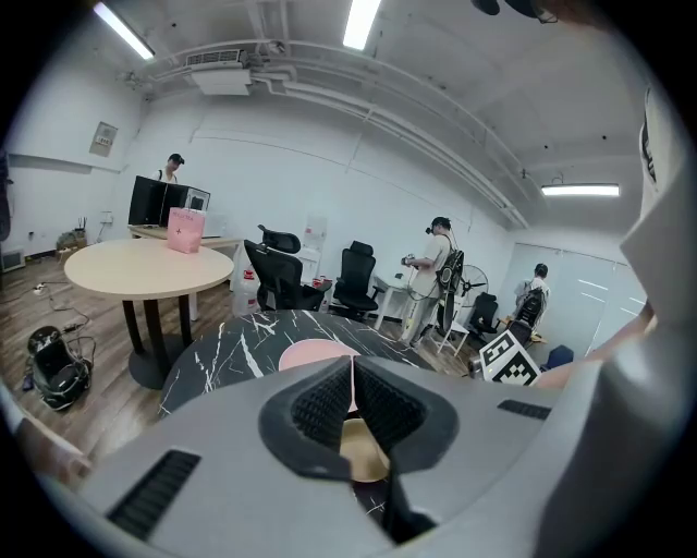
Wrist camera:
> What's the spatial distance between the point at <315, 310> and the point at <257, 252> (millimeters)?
752 mm
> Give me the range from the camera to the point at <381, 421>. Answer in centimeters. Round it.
7 cm
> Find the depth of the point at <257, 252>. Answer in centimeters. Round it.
99 cm
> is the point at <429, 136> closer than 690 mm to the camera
No
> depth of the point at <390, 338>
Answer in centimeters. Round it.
71 cm
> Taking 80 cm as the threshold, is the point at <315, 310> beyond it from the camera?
Yes
